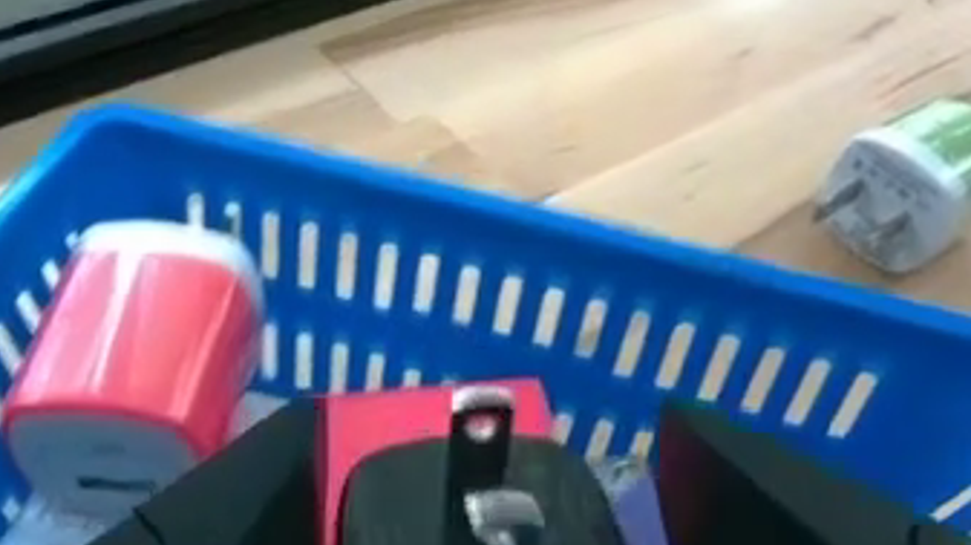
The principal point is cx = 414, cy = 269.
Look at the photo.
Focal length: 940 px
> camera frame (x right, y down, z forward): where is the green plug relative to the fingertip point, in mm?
[102, -39, 98]
